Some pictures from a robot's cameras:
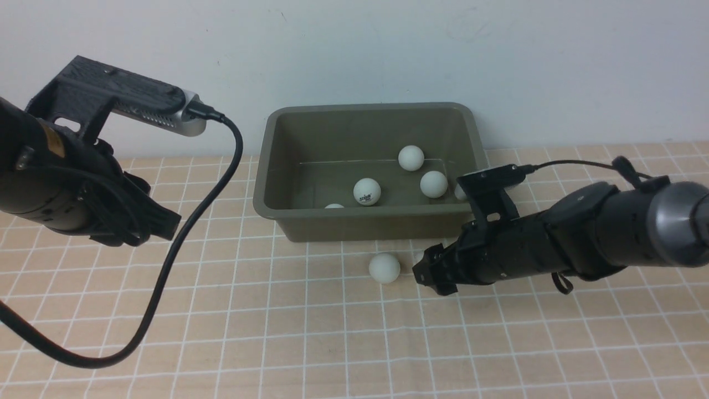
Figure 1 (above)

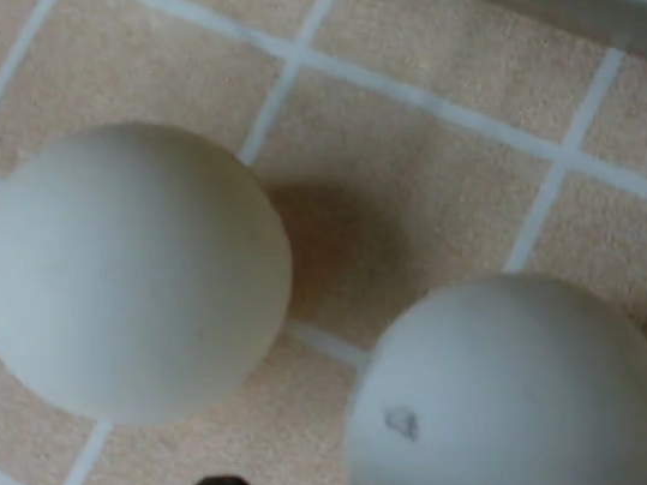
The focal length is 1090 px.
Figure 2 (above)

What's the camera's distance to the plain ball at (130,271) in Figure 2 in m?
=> 0.135
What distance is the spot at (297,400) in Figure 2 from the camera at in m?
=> 0.160
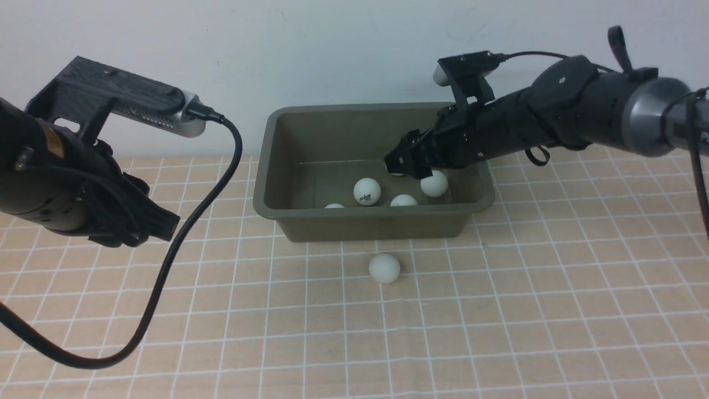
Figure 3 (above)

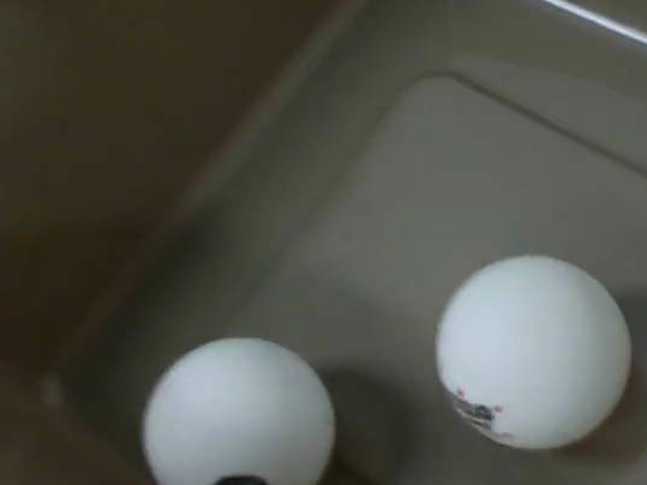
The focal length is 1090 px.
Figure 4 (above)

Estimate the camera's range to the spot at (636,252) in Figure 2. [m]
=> 0.149
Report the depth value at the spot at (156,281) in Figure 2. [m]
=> 0.135
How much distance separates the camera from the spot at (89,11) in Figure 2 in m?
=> 0.194
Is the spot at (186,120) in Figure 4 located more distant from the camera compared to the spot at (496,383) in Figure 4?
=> yep
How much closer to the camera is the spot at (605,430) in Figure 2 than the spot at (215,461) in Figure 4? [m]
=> 0.115
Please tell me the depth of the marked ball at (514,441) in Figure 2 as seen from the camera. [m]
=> 0.110
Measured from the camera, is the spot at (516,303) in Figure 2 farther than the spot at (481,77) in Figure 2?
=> nope
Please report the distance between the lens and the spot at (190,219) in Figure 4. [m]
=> 0.298
